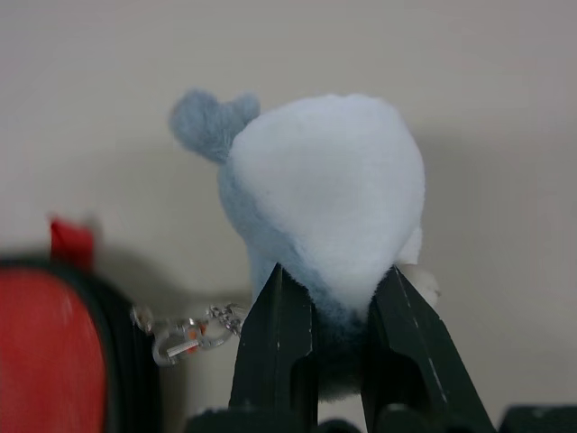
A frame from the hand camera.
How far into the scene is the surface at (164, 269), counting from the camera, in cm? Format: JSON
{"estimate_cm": 16.6}
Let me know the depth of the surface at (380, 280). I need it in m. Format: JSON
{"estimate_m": 0.068}
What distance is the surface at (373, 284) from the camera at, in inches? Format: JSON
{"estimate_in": 2.6}
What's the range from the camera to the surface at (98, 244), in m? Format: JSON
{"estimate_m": 0.179}
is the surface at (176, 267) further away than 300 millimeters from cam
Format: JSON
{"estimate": false}
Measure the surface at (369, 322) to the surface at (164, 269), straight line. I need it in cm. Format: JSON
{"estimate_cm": 12.3}
